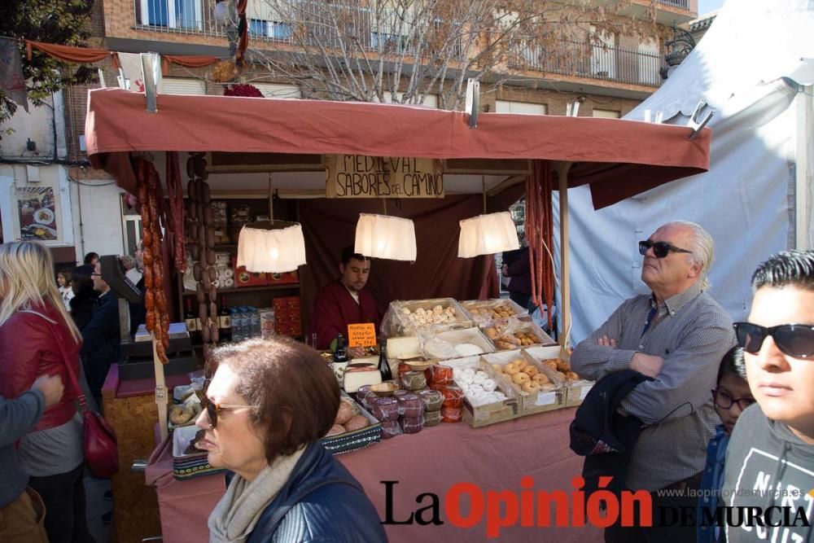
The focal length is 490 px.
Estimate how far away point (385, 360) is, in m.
3.359
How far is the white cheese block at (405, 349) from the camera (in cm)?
348.8
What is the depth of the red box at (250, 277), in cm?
553.5
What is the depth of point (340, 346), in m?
3.473
